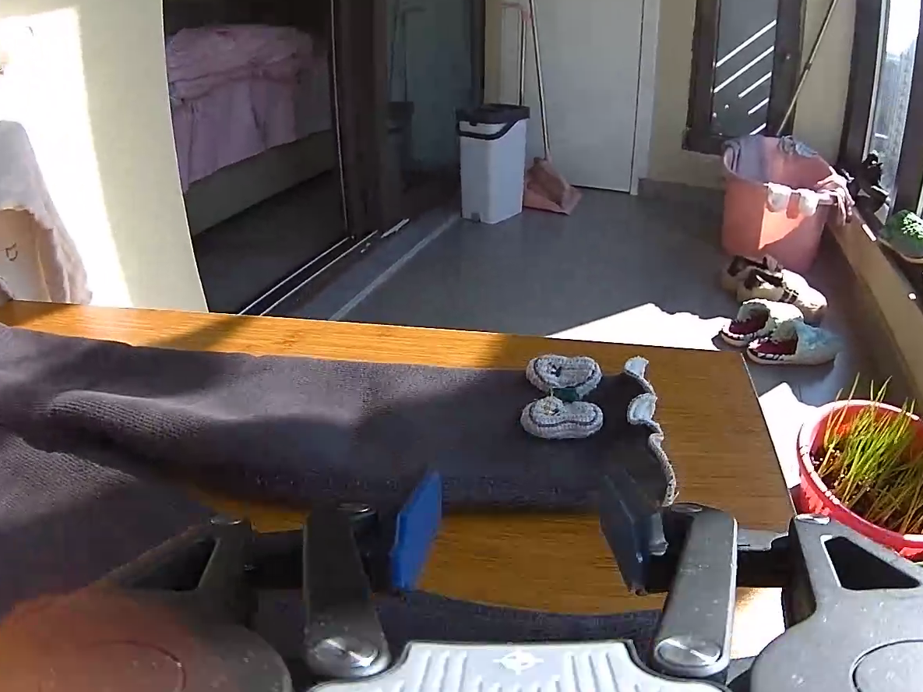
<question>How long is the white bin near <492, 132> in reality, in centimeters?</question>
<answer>40.6 cm</answer>
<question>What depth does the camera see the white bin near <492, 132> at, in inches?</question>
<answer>70.5 in</answer>
